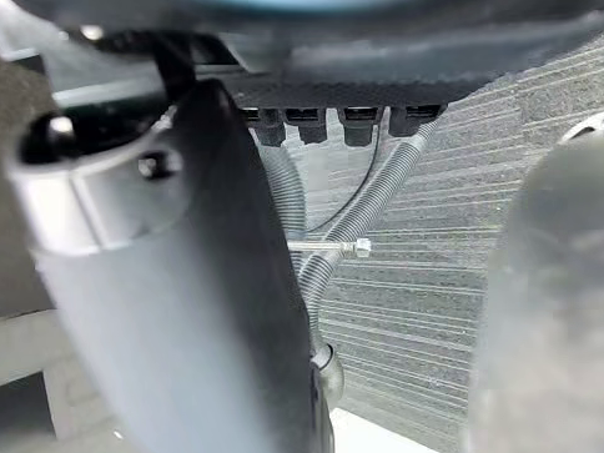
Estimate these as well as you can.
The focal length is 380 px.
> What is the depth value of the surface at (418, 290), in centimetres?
79.9 cm.
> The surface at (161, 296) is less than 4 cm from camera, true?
No.
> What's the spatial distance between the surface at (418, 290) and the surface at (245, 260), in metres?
0.797 m.
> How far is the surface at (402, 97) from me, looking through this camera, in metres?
0.093 m.
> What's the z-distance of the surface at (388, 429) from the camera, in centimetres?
91.7 cm.
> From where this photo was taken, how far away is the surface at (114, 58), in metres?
0.050 m.
